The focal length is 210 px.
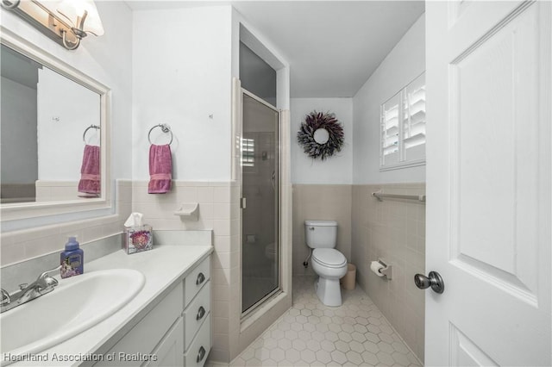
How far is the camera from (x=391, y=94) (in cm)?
175

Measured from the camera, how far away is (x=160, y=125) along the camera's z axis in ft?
4.41

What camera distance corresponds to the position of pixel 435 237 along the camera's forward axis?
634mm

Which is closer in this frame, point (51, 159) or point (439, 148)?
point (439, 148)

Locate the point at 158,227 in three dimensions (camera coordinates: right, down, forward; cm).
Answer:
(-79, 30, 137)

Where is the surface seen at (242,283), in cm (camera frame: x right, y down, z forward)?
(-25, 75, 154)

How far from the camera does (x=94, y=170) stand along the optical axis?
3.70 ft

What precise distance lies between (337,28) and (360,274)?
2.38 m

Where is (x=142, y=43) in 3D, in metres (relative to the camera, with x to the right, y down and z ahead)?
(-0.91, -0.96, 1.40)

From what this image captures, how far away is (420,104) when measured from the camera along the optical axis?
4.50ft

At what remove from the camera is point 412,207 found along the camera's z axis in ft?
4.69

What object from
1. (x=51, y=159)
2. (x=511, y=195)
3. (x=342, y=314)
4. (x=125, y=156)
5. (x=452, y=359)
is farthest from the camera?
(x=342, y=314)

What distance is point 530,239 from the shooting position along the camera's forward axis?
0.39 meters

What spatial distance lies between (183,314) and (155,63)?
1546 millimetres

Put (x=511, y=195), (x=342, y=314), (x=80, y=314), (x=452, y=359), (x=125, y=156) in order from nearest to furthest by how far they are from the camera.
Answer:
(x=511, y=195)
(x=452, y=359)
(x=80, y=314)
(x=125, y=156)
(x=342, y=314)

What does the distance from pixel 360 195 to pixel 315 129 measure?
949mm

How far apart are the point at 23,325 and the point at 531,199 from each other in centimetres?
136

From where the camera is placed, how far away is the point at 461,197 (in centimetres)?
54

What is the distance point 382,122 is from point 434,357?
1.77 metres

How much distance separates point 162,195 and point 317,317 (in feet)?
5.33

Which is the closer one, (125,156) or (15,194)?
(15,194)

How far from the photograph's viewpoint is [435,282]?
61cm

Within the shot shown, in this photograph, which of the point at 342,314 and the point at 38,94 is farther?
the point at 342,314
